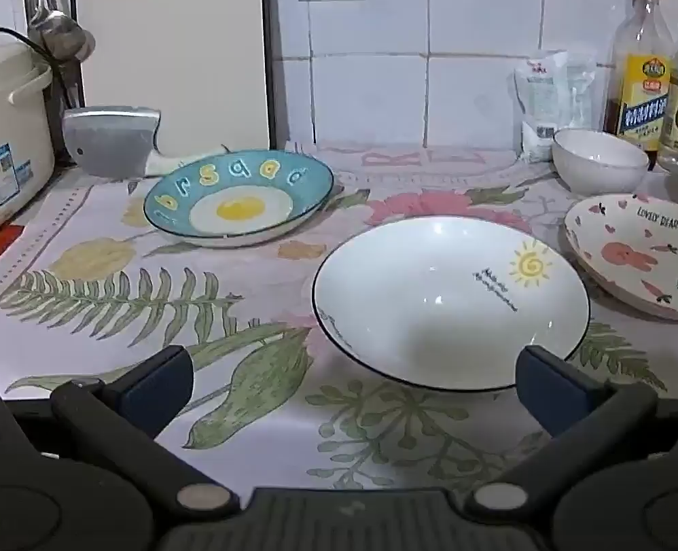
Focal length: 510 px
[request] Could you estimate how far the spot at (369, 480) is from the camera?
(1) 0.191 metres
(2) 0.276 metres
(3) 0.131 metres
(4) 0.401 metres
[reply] 2
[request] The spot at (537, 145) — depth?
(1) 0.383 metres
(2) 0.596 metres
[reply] 2
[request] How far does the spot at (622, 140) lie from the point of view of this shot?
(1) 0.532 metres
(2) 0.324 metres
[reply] 1
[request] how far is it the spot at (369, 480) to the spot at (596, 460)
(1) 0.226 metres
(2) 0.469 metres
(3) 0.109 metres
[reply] 1
